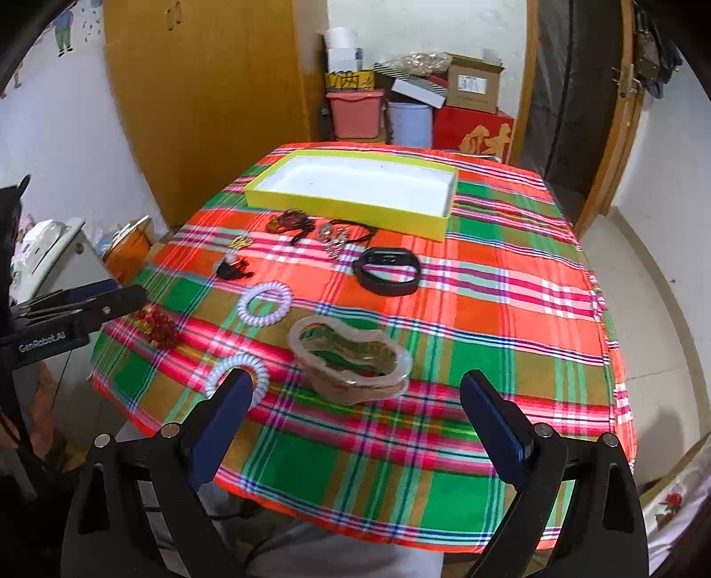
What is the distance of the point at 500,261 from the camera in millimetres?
272

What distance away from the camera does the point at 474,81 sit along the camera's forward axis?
80.6 centimetres

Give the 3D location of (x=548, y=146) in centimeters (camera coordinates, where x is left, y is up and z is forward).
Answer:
(-129.0, 100.3, 125.5)

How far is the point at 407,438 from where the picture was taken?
0.556ft

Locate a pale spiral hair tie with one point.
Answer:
(261, 375)

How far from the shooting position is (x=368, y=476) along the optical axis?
0.153m

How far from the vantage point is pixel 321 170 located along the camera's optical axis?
16.77 inches

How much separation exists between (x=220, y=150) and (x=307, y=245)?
0.822 metres

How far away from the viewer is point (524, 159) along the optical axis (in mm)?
1391

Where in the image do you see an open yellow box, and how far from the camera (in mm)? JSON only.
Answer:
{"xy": [351, 206], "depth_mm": 303}

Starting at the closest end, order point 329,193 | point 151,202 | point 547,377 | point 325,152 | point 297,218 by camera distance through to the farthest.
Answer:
point 547,377, point 297,218, point 329,193, point 325,152, point 151,202

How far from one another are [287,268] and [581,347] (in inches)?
12.46

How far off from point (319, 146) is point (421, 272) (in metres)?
0.420

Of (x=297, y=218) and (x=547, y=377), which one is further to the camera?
(x=297, y=218)

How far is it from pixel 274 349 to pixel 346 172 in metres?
0.321

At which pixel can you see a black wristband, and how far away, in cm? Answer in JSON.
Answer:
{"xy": [385, 270], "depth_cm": 27.2}

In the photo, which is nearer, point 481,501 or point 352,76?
point 481,501

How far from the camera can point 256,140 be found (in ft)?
2.581

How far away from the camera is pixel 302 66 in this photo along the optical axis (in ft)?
2.005

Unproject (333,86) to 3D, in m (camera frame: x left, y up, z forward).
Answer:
(0.076, 0.837, 0.841)
